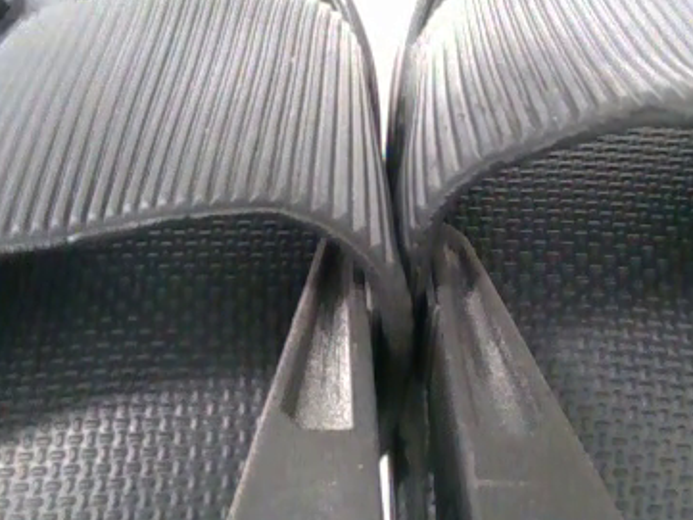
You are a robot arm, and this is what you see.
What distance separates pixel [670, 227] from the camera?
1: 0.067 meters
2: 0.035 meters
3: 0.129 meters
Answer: 3
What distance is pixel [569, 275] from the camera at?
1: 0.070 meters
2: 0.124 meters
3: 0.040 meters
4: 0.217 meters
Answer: 2
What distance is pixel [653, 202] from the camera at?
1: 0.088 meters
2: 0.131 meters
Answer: 2
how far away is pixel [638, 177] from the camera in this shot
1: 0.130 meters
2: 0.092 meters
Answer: 1
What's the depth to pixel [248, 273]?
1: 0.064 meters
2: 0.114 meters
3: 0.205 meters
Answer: 2
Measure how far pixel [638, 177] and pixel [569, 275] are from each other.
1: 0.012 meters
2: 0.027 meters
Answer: 2
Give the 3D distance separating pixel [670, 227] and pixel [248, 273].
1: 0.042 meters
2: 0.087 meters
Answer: 2
